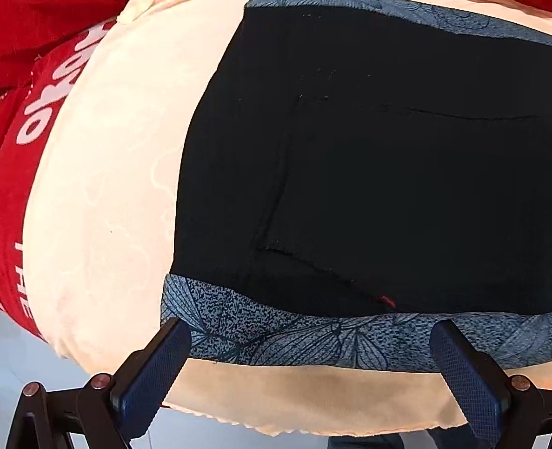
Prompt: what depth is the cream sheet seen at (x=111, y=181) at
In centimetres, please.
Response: Close to 18.9 cm.

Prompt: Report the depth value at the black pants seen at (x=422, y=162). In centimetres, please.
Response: Its depth is about 14.7 cm.

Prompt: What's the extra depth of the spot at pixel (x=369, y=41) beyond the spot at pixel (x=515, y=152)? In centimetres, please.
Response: I'd say 4.2 cm.

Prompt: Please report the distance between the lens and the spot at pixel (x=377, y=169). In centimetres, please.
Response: Its depth is about 14.9 cm.

